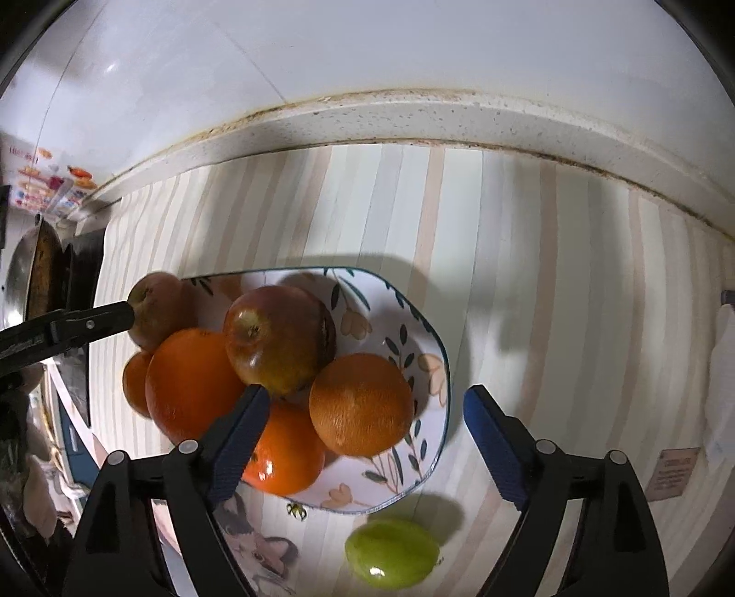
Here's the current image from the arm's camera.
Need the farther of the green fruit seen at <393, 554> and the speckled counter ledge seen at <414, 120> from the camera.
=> The speckled counter ledge, it's more distant.
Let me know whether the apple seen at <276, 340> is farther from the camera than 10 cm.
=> yes
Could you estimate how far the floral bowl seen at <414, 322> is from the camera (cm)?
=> Close to 15.1 cm.
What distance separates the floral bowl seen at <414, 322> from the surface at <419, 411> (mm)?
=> 52 mm or so.
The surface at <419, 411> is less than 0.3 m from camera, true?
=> yes
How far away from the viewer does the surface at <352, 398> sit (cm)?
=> Close to 12.3 cm.
